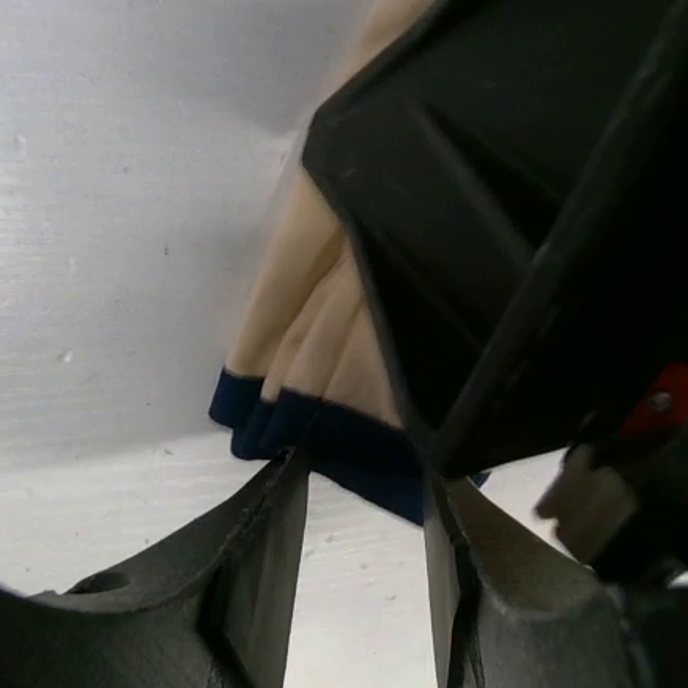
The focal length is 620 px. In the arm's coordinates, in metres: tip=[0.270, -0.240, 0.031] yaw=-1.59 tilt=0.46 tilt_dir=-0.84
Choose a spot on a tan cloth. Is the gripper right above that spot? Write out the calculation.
Tan cloth: pixel (307, 340)
Going straight down, the gripper lands at: (366, 455)
Offset right in the picture ≈ -0.011 m
Offset up in the picture ≈ 0.031 m
Picture right, in the arm's axes = (cos(yaw), sin(yaw)) = (cos(-1.59), sin(-1.59)) = (-0.019, -1.000)
Picture up, in the arm's axes = (-sin(yaw), cos(yaw)) = (1.000, -0.019)
Move = offset right × picture right + offset up × picture up = -0.011 × (-0.019, -1.000) + 0.031 × (1.000, -0.019) = (0.031, 0.010) m
New position = tip + move = (0.270, -0.240) + (0.031, 0.010) = (0.301, -0.230) m
Length of the move = √(0.031² + 0.010²) = 0.033 m
Lined up (within 0.02 m)? 0.033 ≥ 0.02, so no
